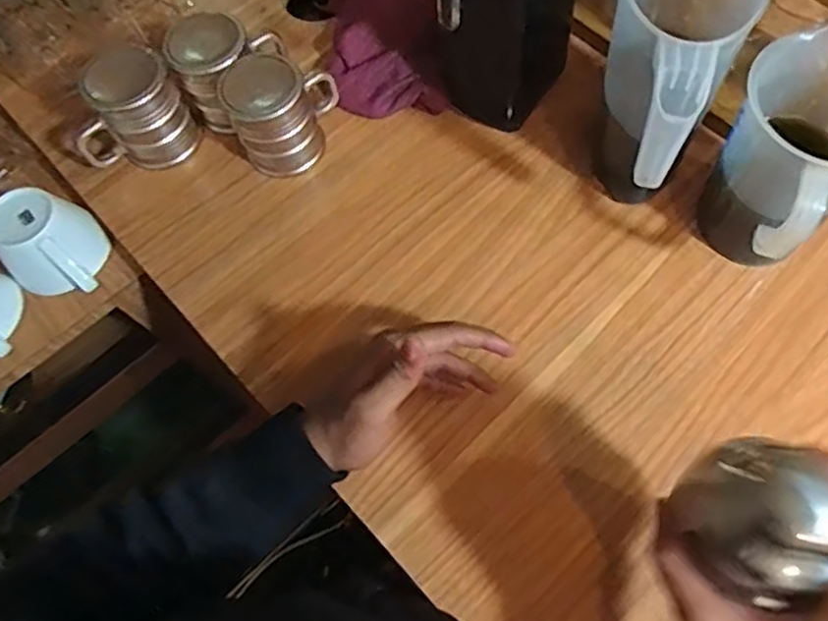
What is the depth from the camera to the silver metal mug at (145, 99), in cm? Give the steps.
Opposite edges: (73, 138), (201, 137)
Actual size across the view ≈ 11.4 cm
Size in the image = √((201 − 73)² + (138 − 137)²) = 128 px
Focal length ≈ 660 px
Distance from the camera = focal length × actual size ÷ size in the image = 660 × 11.4 ÷ 128 = 58.8 cm
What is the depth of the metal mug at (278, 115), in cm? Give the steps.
Opposite edges: (274, 53), (274, 177)
Actual size across the view ≈ 11.3 cm
Size in the image = 177 − 53 = 124 px
Distance from the camera = focal length × actual size ÷ size in the image = 660 × 11.3 ÷ 124 = 60.1 cm
